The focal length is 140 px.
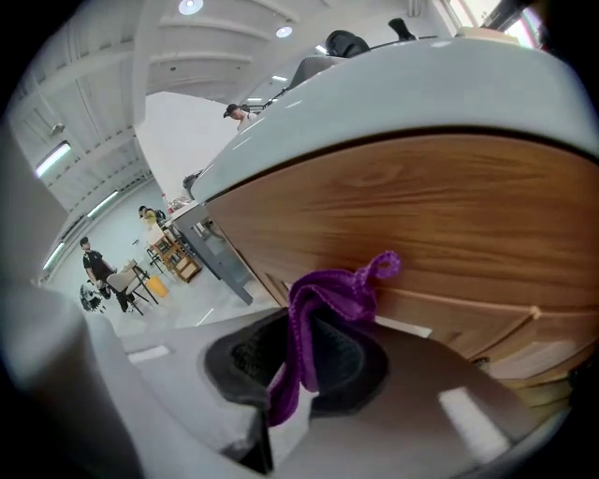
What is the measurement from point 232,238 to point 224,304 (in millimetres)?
1218

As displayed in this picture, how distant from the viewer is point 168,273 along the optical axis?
7.299 ft

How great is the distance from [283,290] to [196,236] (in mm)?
756

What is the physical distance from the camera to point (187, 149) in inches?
88.84

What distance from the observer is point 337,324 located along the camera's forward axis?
0.080 m

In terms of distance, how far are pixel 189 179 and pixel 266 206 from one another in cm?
331.5

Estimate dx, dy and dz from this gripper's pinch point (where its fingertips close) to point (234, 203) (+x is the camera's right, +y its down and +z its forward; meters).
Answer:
(-0.050, -0.084, 0.010)

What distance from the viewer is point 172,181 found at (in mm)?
2094

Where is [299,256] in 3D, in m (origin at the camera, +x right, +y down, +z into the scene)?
(0.000, 0.014, 0.114)

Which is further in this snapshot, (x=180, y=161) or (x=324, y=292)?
(x=180, y=161)

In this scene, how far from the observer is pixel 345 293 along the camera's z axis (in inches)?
3.83

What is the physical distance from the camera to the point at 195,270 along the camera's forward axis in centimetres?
173.6

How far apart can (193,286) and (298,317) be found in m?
2.045

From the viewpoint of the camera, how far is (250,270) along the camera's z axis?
0.230 metres

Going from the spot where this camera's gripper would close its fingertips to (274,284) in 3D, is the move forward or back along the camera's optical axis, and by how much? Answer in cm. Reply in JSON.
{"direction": "forward", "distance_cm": 10.4}

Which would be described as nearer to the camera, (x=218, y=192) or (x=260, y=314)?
(x=260, y=314)

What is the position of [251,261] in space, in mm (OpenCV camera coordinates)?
(-69, 33, 197)

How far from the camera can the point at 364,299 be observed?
0.092m

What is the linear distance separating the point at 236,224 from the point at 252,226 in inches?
1.15

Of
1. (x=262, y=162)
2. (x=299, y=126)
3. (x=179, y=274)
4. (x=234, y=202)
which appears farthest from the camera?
(x=179, y=274)

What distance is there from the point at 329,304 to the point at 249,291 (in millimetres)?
1179

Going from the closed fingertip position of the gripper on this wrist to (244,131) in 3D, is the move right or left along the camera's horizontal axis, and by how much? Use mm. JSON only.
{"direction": "left", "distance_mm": 22}

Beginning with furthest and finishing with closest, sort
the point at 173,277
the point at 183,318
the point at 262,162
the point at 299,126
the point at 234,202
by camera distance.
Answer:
the point at 173,277
the point at 183,318
the point at 234,202
the point at 262,162
the point at 299,126

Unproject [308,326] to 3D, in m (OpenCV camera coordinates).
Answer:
(0.007, 0.064, 0.094)

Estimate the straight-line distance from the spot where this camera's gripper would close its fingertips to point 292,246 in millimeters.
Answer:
47

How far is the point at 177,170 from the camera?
7.039 ft

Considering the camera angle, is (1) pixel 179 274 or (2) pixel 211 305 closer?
(2) pixel 211 305
